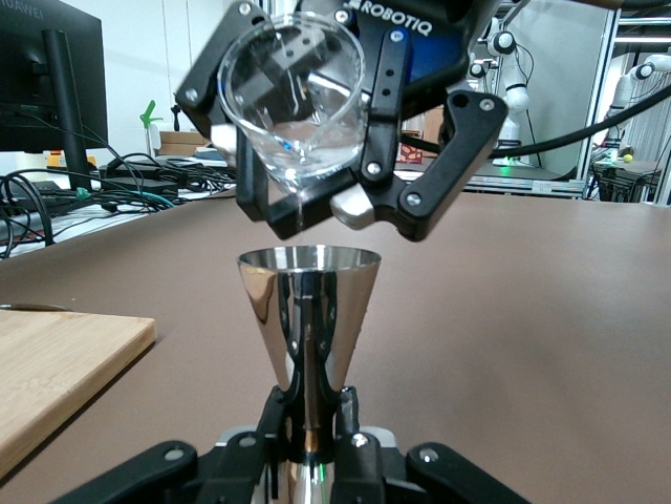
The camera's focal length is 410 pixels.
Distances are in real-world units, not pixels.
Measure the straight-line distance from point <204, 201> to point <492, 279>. Straight line: 0.693 m.
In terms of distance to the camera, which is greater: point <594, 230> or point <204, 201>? Farther: point <204, 201>
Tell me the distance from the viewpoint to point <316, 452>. About 0.135 m from the camera.
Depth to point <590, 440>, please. About 0.235 m from the camera.
